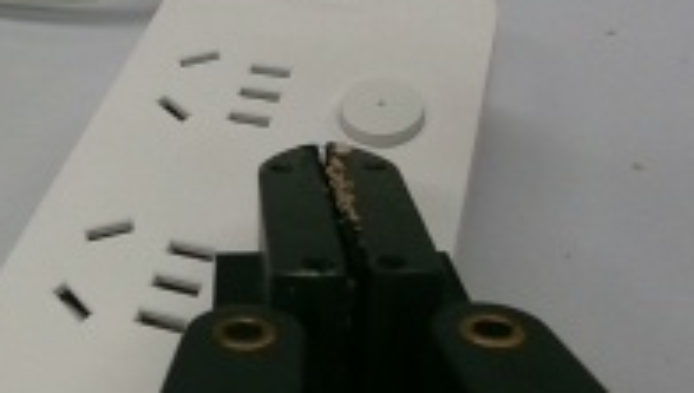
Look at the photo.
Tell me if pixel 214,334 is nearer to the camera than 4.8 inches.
yes
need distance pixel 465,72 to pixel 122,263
2.8 inches
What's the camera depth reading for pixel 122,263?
4.6 inches
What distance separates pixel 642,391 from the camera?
5.5 inches
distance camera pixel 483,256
6.2 inches
